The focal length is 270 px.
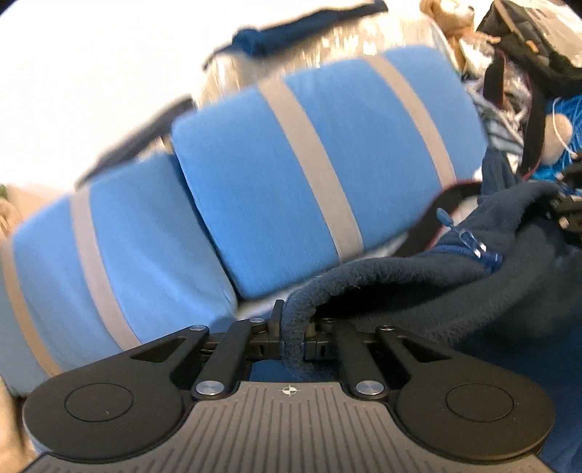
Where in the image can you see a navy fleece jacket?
[455,287]

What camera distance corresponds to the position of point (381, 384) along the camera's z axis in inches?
2.44

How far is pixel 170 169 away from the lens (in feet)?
1.394

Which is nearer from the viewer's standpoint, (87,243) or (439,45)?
(87,243)

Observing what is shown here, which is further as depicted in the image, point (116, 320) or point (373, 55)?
point (373, 55)

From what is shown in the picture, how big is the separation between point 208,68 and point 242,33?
0.124 meters

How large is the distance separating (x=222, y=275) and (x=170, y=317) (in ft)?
0.366

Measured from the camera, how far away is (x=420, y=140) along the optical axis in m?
0.416

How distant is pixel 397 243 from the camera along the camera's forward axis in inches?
16.56

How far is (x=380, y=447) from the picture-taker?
0.136ft

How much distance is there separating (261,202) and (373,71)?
0.327 meters

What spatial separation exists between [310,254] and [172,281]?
0.222 m

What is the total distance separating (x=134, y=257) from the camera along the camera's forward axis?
1.240 feet

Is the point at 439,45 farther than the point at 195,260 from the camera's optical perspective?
Yes

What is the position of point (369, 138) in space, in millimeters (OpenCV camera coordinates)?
(132, -176, 410)

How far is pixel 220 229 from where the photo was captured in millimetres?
422

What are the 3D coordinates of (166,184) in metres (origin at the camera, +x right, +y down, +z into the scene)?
(-0.208, -0.102, 0.413)

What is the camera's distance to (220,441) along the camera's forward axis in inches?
1.72

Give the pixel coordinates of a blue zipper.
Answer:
(480, 251)
